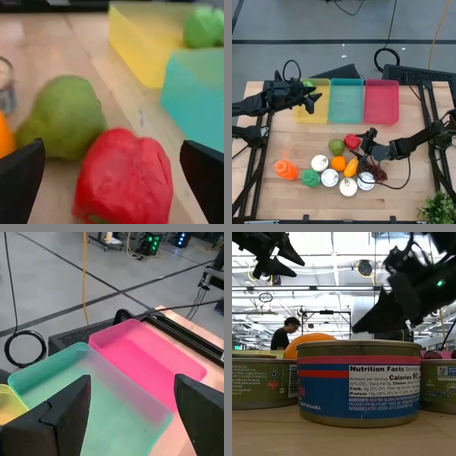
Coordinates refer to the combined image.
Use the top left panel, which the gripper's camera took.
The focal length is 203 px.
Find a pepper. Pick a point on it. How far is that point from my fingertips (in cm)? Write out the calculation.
Where the fingertips would meet: at (112, 147), depth ≈ 10.9 cm
Pepper: at (124, 173), depth ≈ 13.2 cm
Forward = object depth - fingertip depth = 13.2 - 10.9 = 2.3 cm
Right of the fingertips ≈ 1.0 cm
Down from the fingertips ≈ 2.1 cm
Straight-line distance = √(forward² + right² + down²) = √(2.3² + 1.0² + 2.1²) = 3.3 cm
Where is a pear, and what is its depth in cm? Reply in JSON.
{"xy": [66, 115], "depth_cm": 16.7}
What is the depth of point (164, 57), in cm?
25.5
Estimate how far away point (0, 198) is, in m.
0.064
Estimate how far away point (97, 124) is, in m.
0.175
